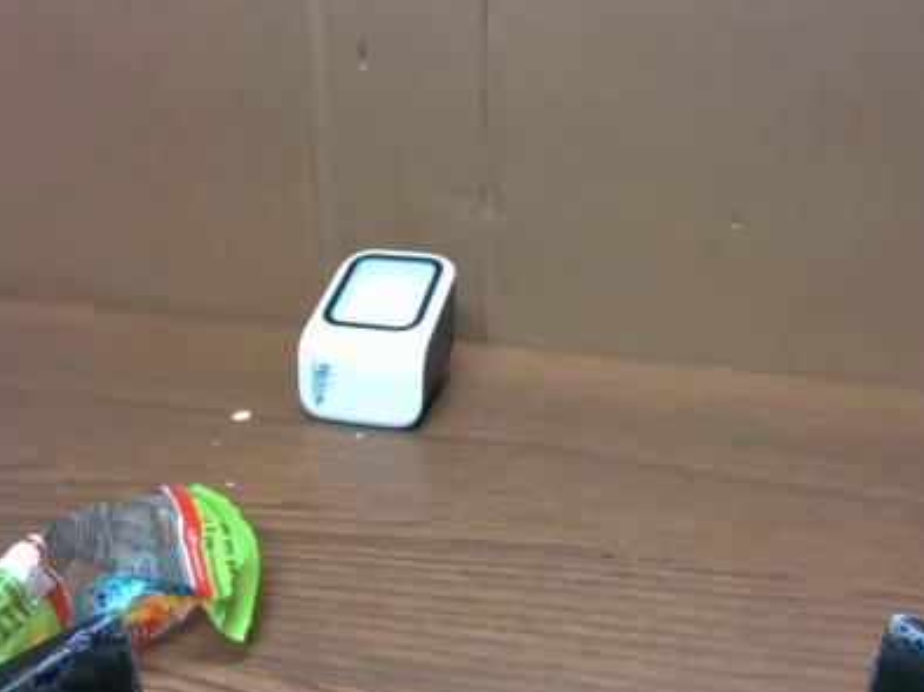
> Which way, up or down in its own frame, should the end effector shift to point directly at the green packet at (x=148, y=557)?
down
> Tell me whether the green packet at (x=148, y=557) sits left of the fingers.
Yes
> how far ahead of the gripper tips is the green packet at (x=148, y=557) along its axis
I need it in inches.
7.8
